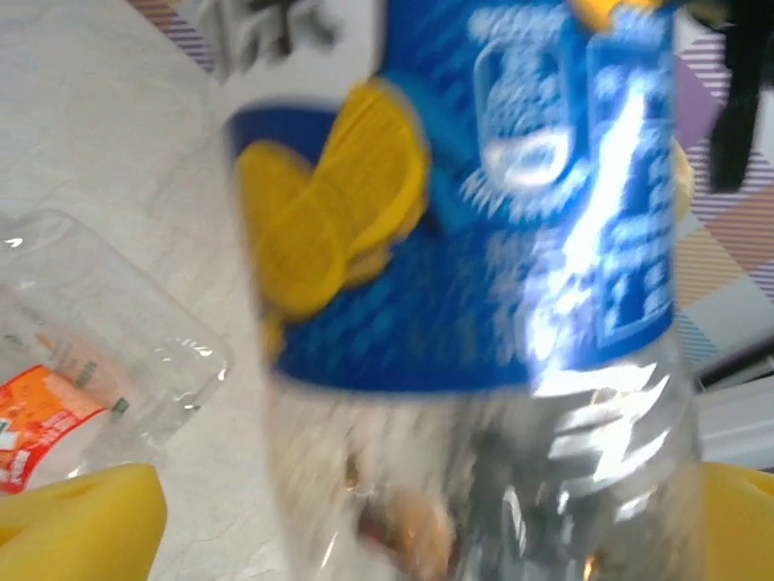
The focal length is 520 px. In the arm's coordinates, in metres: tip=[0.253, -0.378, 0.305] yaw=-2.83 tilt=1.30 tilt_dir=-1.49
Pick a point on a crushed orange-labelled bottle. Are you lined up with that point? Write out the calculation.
Crushed orange-labelled bottle: pixel (60, 406)
Where the gripper would land if lowered straight down: below the picture
Error right in the picture ≈ -0.058 m
Error up in the picture ≈ 0.104 m
Picture right, in the arm's axes = (cos(yaw), sin(yaw)) = (cos(-2.83), sin(-2.83)) = (-0.952, -0.307)
Picture up, in the arm's axes = (-sin(yaw), cos(yaw)) = (0.307, -0.952)
Move = error right × picture right + error up × picture up = -0.058 × (-0.952, -0.307) + 0.104 × (0.307, -0.952) = (0.087, -0.081) m
New position = tip + move = (0.253, -0.378) + (0.087, -0.081) = (0.340, -0.459) m
Length of the move = √(0.087² + (-0.081)²) = 0.119 m
Lined up (within 0.02 m)? 0.119 ≥ 0.02, so no
